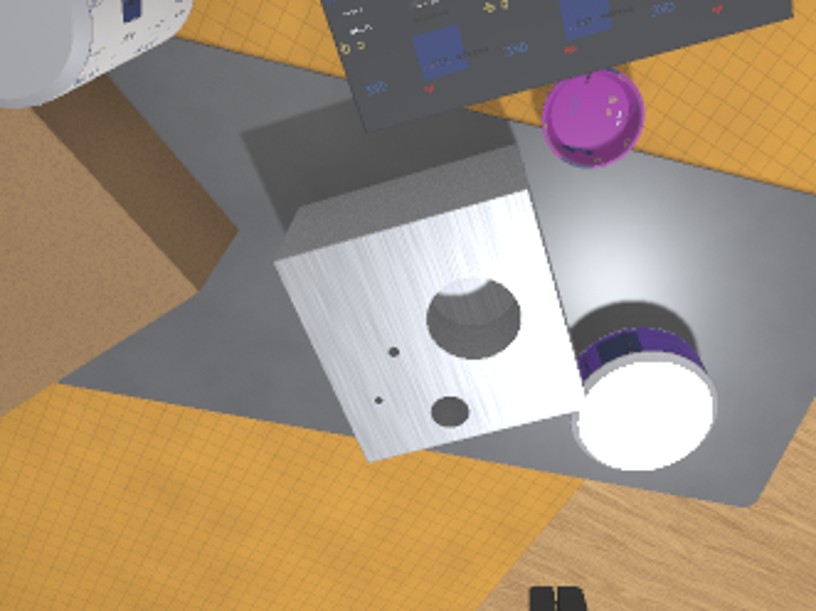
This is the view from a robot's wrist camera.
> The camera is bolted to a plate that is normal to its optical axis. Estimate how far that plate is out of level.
about 29 degrees
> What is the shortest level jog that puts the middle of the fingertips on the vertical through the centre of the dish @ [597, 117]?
about 5.0 centimetres
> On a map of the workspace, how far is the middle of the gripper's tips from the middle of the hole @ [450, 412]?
about 13.1 centimetres
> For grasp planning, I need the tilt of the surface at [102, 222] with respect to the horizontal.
about 0 degrees
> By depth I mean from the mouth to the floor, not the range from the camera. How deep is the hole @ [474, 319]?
about 3.4 centimetres
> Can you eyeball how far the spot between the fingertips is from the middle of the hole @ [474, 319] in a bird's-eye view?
about 7.6 centimetres
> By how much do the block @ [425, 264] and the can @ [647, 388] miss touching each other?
about 0.8 centimetres
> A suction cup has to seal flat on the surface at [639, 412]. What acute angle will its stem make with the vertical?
about 0 degrees
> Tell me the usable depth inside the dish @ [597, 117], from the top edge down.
about 1.0 centimetres
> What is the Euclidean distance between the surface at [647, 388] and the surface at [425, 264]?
about 15.5 centimetres
